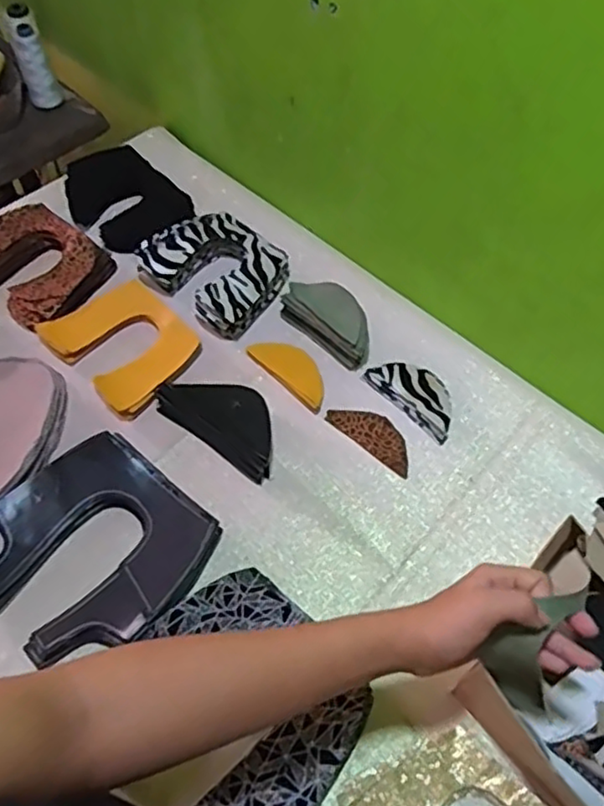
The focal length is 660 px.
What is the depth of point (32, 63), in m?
0.931
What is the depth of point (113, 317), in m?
0.726
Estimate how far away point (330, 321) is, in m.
0.740
